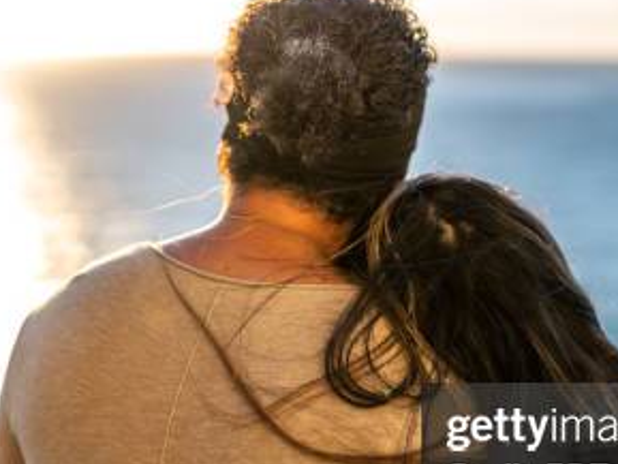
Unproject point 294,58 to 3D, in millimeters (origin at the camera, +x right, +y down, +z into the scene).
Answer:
(-15, -169, 1469)

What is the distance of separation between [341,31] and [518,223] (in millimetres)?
277

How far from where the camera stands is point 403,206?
1.52 metres

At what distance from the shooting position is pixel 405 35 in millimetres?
1486

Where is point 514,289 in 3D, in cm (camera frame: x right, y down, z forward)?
(21, 6, 152)

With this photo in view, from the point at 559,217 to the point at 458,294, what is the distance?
46284 mm

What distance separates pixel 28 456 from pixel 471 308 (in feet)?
1.59

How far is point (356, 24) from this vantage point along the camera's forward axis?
4.82 feet

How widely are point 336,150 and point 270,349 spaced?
0.68 ft

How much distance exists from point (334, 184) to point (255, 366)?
201 millimetres

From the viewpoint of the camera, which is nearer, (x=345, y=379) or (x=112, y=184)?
(x=345, y=379)

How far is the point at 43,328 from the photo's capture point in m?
1.52

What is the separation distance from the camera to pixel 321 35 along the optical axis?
4.81ft

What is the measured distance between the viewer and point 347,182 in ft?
4.94

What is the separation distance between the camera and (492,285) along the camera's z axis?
1515mm

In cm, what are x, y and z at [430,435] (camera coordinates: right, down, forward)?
(12, 20, 146)

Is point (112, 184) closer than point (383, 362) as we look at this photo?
No

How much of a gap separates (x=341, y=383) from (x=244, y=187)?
0.77 ft

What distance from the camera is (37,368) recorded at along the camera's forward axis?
1.52 m

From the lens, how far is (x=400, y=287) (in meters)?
1.46
